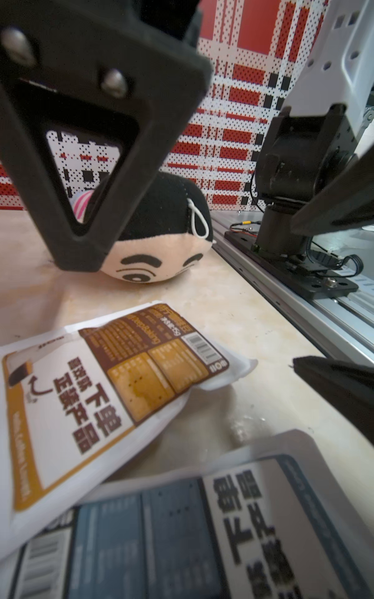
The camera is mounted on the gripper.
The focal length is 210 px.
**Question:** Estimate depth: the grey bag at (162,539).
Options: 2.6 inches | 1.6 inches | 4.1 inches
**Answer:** 2.6 inches

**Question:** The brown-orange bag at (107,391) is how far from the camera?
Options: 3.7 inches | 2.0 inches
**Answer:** 3.7 inches

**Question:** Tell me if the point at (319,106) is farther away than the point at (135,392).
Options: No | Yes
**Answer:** Yes

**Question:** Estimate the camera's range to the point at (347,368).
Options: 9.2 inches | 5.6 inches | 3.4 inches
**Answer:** 3.4 inches

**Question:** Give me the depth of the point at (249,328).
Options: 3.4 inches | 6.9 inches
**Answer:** 6.9 inches

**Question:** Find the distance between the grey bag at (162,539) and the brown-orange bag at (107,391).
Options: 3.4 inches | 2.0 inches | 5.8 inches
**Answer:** 2.0 inches

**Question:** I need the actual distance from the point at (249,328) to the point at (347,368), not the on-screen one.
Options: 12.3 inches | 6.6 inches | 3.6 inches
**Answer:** 3.6 inches

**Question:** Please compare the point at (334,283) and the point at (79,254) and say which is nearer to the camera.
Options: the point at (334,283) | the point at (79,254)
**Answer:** the point at (79,254)

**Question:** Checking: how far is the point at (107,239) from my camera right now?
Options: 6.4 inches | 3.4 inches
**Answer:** 3.4 inches

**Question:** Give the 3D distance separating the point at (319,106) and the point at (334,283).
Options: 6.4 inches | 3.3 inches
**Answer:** 6.4 inches

